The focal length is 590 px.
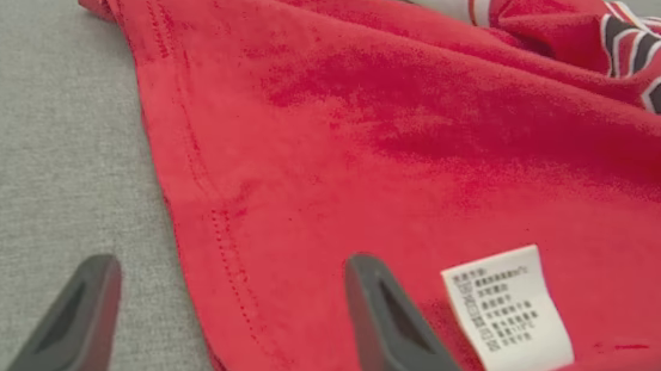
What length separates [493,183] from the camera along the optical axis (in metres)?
0.21

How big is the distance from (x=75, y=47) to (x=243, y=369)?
193mm

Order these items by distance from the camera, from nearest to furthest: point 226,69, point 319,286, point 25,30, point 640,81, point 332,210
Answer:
point 319,286
point 332,210
point 640,81
point 226,69
point 25,30

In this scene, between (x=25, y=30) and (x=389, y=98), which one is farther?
(x=25, y=30)

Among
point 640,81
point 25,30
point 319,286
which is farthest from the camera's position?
point 25,30

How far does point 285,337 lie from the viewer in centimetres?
15.1

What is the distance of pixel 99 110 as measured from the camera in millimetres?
223

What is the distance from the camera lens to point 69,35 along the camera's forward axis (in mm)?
274

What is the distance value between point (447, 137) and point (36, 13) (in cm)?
22.1

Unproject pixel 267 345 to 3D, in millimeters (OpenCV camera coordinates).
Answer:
(-16, 41, 148)

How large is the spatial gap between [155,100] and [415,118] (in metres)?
0.10

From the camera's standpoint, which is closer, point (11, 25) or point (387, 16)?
point (387, 16)

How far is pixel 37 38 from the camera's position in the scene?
0.27 metres

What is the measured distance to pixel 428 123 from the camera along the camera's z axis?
22.0cm

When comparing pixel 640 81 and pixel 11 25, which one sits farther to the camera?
pixel 11 25

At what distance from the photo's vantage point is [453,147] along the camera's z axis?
8.66 inches

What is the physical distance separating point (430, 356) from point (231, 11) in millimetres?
195

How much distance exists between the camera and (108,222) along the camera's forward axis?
176 mm

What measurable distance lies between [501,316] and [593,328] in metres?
0.04

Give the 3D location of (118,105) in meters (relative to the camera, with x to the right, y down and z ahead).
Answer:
(-0.084, -0.033, 0.227)

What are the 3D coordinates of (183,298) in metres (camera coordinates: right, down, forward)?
(-0.041, 0.032, 0.159)

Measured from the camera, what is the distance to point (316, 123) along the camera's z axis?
0.22 metres

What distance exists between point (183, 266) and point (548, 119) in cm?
13.4
